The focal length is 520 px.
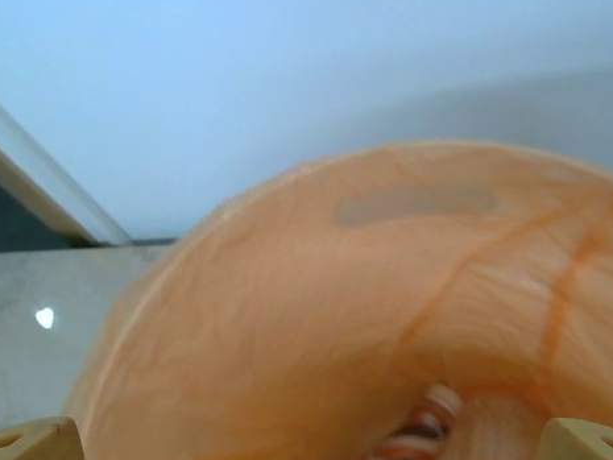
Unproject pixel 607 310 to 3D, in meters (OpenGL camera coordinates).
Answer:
(0.150, -0.040, -0.256)

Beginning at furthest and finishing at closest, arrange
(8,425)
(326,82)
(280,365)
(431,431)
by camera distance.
(8,425), (326,82), (431,431), (280,365)

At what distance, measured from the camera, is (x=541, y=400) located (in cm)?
37.6

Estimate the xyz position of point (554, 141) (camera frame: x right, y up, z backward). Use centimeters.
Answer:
(22.4, 8.0, -47.2)

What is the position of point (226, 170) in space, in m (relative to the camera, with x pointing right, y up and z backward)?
(-0.092, 0.067, -0.598)

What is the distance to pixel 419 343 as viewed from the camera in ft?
1.280

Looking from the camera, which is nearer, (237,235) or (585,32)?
(237,235)

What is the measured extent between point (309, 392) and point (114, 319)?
184mm

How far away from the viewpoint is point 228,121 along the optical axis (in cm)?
53.5

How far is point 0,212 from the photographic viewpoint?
235.6 centimetres

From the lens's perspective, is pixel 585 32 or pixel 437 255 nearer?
pixel 437 255

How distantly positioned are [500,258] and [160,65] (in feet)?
1.175

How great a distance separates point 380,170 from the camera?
0.865 feet

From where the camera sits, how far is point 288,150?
55.3cm

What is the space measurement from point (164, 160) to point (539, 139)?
39.8 cm

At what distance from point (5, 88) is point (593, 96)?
1.881ft

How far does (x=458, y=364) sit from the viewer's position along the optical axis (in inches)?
16.00

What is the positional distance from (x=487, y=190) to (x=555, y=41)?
211mm

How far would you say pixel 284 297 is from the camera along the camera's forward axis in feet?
1.038

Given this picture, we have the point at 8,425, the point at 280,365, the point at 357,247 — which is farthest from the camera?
the point at 8,425

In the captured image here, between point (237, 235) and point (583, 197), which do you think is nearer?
point (583, 197)

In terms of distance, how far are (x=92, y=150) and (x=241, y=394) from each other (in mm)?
416

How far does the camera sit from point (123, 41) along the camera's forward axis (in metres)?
0.474
